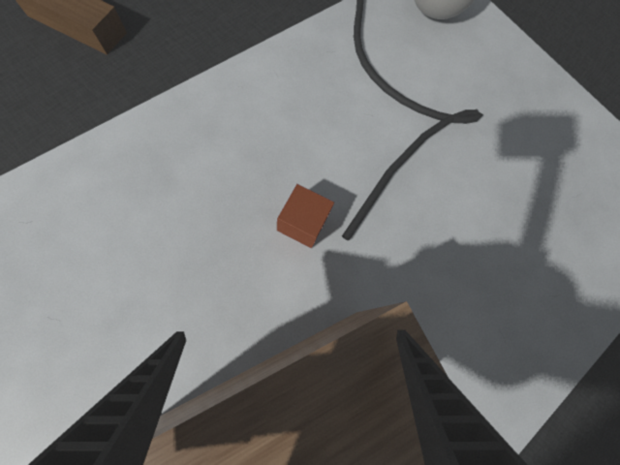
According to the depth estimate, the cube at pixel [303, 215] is 19.7 cm from the camera.
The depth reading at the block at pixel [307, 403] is 11.7 cm.
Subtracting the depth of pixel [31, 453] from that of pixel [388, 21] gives 11.3 cm.
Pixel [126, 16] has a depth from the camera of 25.7 cm.
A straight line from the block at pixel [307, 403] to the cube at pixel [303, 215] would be 10.7 cm long.
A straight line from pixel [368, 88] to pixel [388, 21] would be 7.5 cm long.
